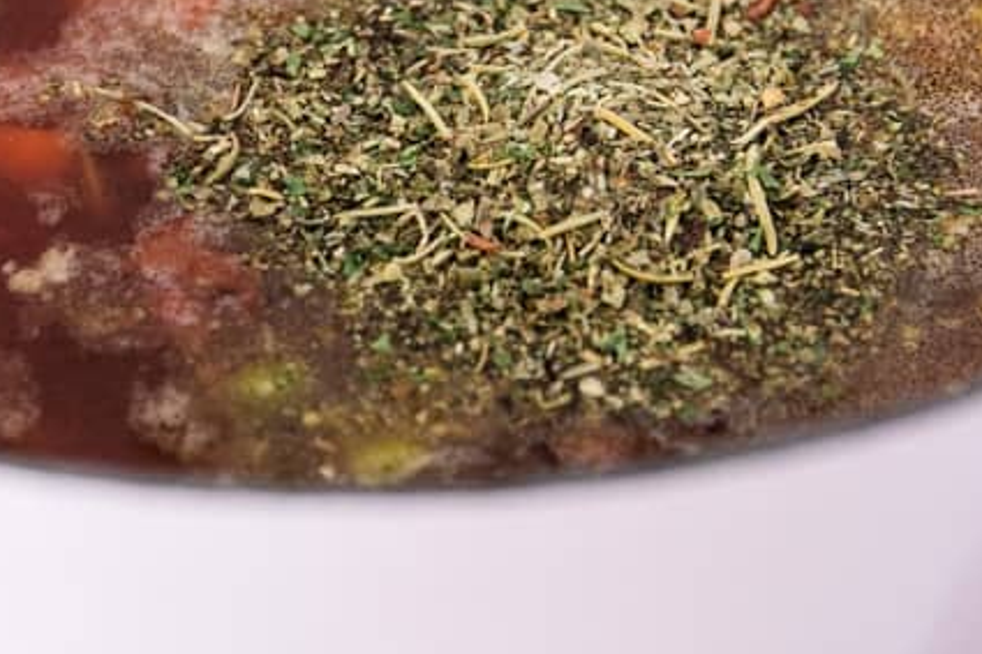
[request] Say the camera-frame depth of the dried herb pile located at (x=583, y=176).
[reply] That's 45.6 centimetres.
